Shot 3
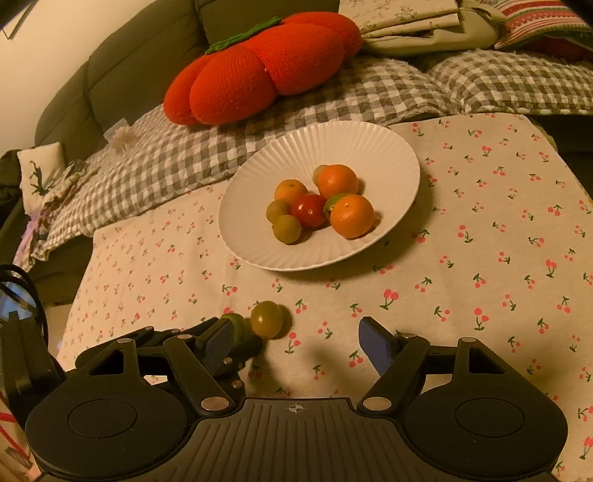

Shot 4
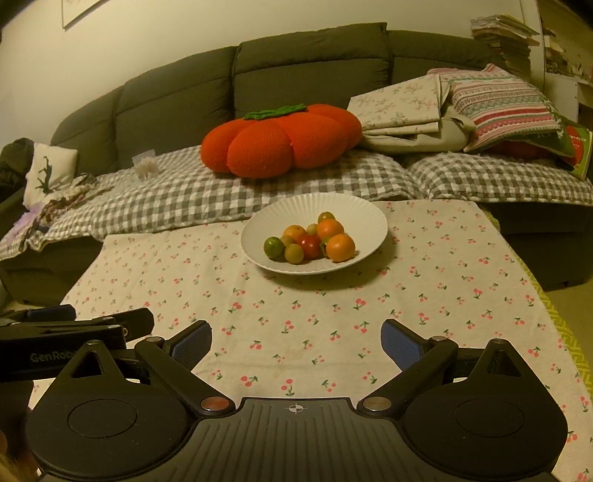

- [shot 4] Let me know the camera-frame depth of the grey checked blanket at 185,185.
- 55.4 cm or so.
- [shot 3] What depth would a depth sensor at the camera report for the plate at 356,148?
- Roughly 29.3 cm from the viewpoint.
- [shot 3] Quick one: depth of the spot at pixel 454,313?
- 18.3 cm, roughly.
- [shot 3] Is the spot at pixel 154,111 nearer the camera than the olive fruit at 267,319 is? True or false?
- false
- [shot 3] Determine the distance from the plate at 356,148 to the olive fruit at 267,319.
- 20.8 cm or so.
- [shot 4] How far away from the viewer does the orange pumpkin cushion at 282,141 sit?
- 47.2 cm from the camera.
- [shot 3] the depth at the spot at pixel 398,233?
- The camera is 24.2 cm from the spot at pixel 398,233.
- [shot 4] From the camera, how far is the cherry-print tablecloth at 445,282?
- 31.6 cm.
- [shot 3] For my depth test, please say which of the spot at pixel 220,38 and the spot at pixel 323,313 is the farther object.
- The spot at pixel 220,38, I'd say.
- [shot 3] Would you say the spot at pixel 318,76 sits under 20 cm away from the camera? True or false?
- false
